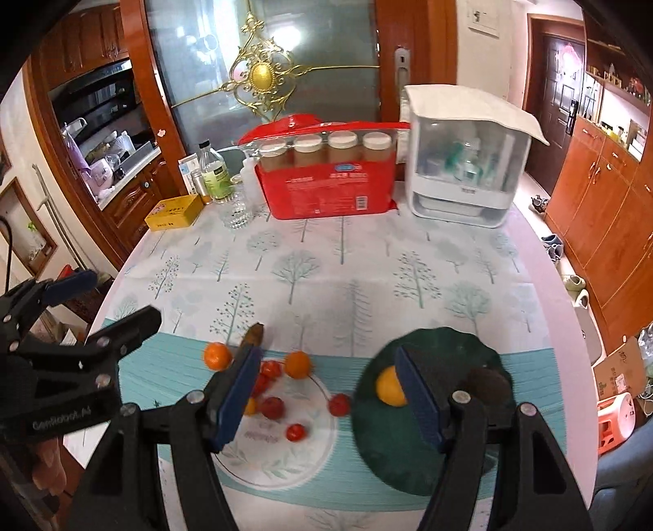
### What's the range from the camera to the point at <335, 467>?
Maybe 26.2 cm.

### What's the range from the camera to the point at <320, 300>?
Maybe 43.1 cm.

### What's the range from the camera to the point at <296, 290>?
Maybe 44.9 cm.

### What's the range from the camera to the point at <327, 99>?
Maybe 52.4 cm.

